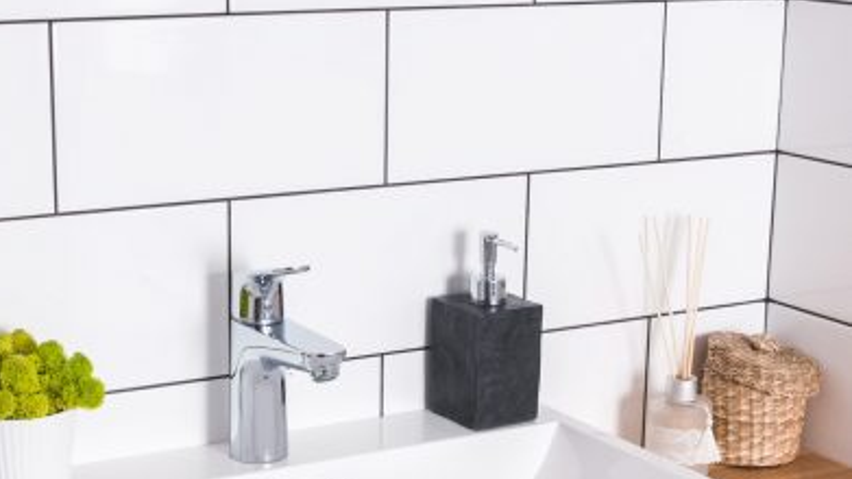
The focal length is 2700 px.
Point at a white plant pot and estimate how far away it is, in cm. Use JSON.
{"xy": [20, 460], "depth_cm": 201.7}
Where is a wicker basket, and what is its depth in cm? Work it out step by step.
Pixel: (757, 397)
Opposite edges: (748, 336), (768, 464)
Apparent size = √((768 - 748)² + (464 - 336)²) = 130 px
Actual size ≈ 11.2 cm
Depth = focal length × actual size / apparent size = 2700 × 11.2 / 130 = 232.6 cm
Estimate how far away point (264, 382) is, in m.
2.135
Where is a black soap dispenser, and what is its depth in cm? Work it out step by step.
Pixel: (484, 351)
Opposite edges: (480, 430), (491, 234)
Apparent size = √((491 - 480)² + (430 - 234)²) = 196 px
Actual size ≈ 16.1 cm
Depth = focal length × actual size / apparent size = 2700 × 16.1 / 196 = 221.8 cm
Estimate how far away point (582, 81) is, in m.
2.279
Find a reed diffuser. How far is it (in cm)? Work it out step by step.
Pixel: (680, 386)
Opposite edges: (672, 220), (685, 464)
Apparent size = √((685 - 672)² + (464 - 220)²) = 244 px
Actual size ≈ 20.9 cm
Depth = focal length × actual size / apparent size = 2700 × 20.9 / 244 = 231.3 cm
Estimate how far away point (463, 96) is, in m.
2.226
